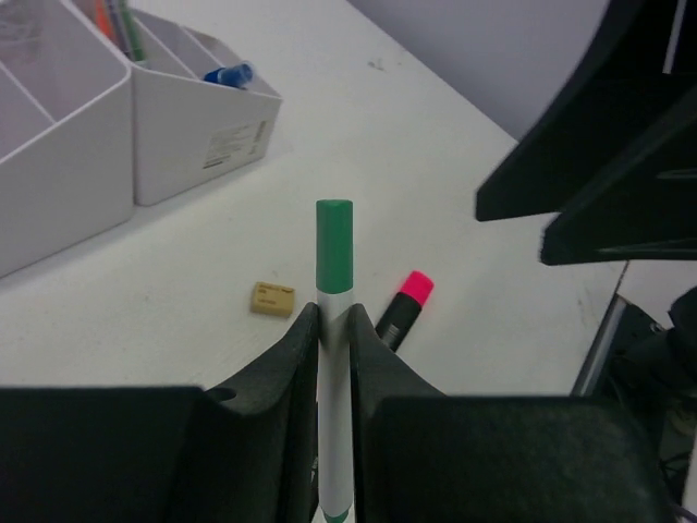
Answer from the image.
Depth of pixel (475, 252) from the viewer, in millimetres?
About 468 mm.
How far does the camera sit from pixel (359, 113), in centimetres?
54 cm.
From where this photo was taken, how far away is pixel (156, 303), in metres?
Approximately 0.31 m.
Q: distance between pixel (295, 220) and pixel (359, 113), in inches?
8 in or so.
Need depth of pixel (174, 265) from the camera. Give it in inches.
Roughly 13 in from the viewpoint.
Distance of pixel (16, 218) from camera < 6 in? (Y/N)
N
